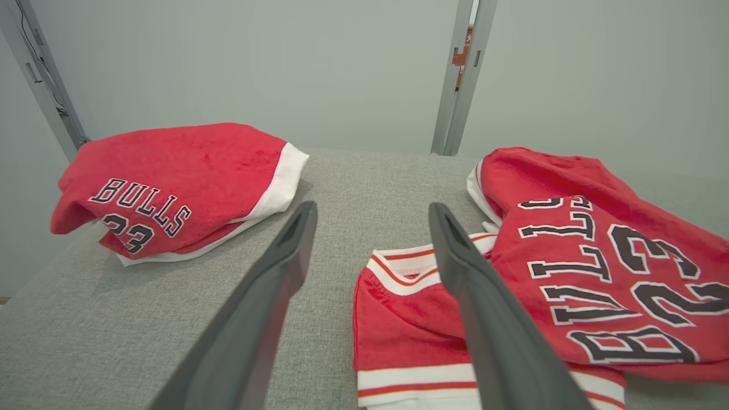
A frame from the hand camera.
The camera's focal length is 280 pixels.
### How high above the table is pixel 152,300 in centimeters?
0.0

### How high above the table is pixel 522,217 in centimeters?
4.6

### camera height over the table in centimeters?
18.9

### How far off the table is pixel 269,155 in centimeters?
4.2

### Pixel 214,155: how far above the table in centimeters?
4.8

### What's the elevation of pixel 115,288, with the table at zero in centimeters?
0.0

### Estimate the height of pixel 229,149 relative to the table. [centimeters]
4.9

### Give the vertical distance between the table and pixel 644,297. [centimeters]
2.3

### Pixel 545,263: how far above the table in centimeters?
3.7

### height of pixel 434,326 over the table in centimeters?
2.2

